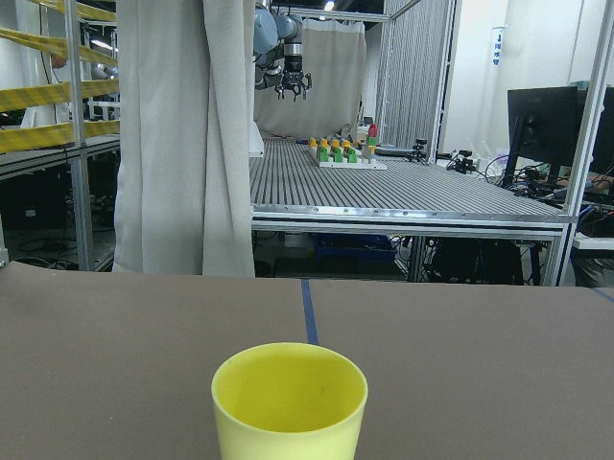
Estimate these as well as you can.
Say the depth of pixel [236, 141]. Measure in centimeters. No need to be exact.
Looks like 102 centimeters.
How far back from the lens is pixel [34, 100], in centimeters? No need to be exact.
180 centimeters, roughly.
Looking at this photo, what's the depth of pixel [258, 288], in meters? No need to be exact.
Looks like 0.55 meters.
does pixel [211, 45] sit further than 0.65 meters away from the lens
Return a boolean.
true
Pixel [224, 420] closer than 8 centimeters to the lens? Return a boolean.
false
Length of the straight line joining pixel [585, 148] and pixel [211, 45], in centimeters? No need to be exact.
roughly 96 centimeters
